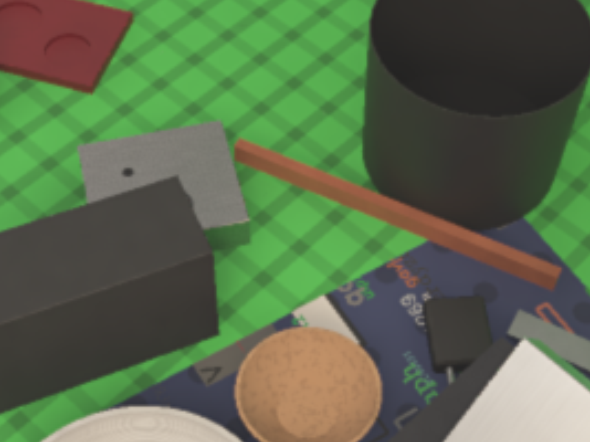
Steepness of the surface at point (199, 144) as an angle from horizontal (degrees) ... 0 deg
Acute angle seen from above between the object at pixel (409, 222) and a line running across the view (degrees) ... 27 deg
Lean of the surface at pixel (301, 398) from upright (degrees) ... 90 deg
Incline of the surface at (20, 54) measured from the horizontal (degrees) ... 1 deg
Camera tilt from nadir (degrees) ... 36 deg
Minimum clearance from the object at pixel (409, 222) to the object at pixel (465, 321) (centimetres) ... 3.2 cm
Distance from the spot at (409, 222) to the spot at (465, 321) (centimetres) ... 8.2 cm
